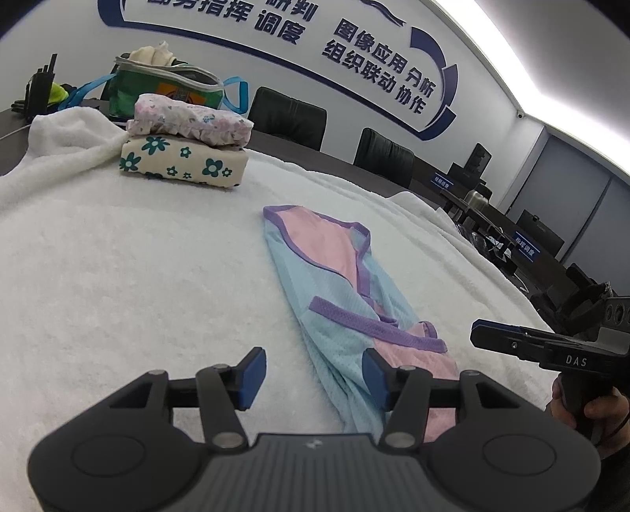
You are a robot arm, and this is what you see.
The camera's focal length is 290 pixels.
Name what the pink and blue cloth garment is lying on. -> a white blanket
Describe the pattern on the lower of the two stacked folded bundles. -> dark green flowers on cream
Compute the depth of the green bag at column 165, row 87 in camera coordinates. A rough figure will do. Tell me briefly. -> 18 inches or so.
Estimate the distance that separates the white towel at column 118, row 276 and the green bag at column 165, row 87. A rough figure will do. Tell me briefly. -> They're about 21 inches apart.
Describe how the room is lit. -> A bright strip of white light runs along the ceiling at the upper right.
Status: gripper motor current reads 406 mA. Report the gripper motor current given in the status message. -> 406 mA
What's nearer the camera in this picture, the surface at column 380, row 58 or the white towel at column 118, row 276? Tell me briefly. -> Should be the white towel at column 118, row 276.
